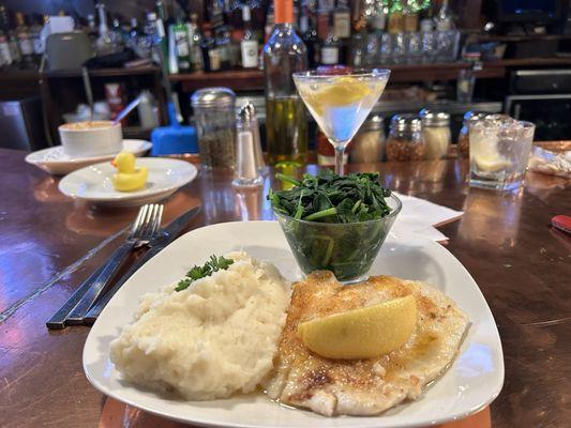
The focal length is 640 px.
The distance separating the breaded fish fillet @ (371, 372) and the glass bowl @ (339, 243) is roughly 126 mm.
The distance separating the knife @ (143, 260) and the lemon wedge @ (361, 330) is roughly 220 mm.
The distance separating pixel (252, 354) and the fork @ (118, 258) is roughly 190 mm.
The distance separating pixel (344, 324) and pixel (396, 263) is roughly 146 mm.
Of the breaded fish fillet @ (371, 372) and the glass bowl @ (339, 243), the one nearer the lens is the breaded fish fillet.
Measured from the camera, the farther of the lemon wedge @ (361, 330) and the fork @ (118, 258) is the fork.
